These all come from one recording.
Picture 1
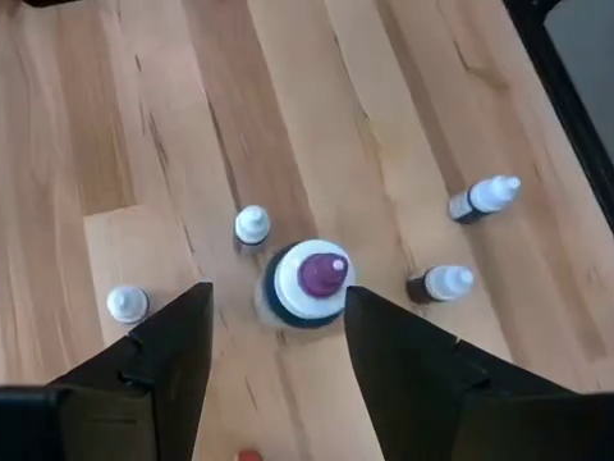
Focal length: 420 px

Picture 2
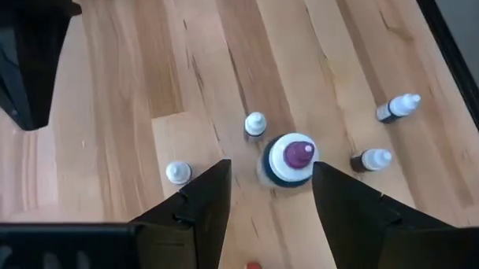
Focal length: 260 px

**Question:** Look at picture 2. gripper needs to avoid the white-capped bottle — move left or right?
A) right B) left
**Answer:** B

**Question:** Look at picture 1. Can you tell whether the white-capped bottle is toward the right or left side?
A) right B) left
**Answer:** A

